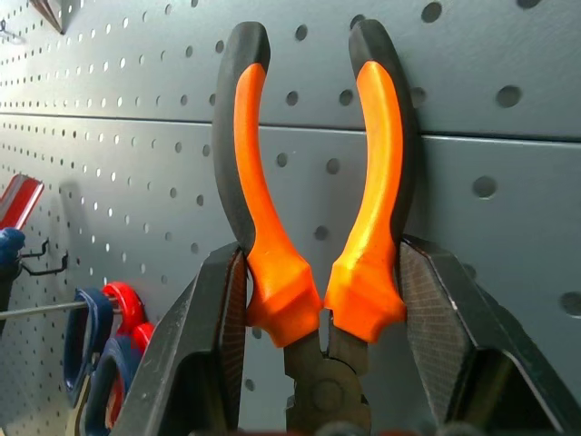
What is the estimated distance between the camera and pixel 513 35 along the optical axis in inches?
3.70

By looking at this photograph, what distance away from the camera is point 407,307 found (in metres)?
0.09

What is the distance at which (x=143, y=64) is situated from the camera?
0.21 meters

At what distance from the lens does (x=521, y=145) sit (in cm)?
9.4

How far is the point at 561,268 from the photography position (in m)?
0.09

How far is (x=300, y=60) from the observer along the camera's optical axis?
140 millimetres

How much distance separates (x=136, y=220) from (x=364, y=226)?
167 millimetres

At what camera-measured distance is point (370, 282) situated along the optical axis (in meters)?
0.09

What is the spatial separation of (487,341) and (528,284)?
0.04 m

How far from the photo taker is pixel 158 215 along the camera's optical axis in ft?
0.66

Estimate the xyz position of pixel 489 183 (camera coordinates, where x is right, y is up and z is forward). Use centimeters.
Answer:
(5.7, 1.0, 9.8)

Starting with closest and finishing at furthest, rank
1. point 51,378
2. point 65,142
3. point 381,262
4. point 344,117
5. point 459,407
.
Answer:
point 459,407, point 381,262, point 344,117, point 65,142, point 51,378

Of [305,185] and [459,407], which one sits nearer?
[459,407]

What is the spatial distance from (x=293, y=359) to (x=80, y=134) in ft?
0.87

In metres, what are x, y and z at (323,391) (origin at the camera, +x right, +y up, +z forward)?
(0.009, -0.039, 0.081)

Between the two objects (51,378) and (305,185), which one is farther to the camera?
(51,378)

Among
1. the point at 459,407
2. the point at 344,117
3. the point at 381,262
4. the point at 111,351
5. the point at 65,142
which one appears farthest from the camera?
the point at 65,142

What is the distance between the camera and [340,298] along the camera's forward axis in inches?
3.34

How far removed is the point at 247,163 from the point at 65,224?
0.27 m

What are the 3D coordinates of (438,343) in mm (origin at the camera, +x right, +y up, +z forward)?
(31, -25, 71)

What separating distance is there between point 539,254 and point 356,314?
52 mm

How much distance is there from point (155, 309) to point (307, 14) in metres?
0.17

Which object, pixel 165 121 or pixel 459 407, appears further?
pixel 165 121
